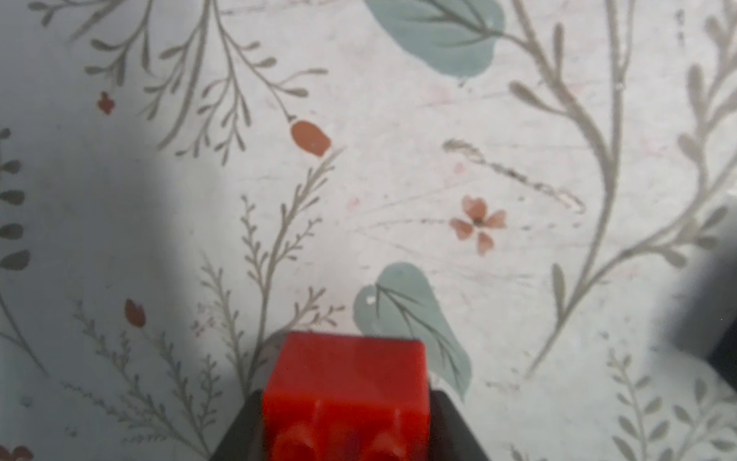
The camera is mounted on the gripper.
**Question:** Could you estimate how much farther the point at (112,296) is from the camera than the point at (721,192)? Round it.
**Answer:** 2 cm

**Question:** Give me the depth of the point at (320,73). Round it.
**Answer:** 8 cm

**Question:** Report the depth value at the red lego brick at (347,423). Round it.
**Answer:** 9 cm

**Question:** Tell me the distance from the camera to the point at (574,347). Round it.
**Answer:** 10 cm

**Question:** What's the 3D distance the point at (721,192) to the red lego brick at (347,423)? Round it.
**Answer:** 8 cm

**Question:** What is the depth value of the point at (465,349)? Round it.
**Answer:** 10 cm

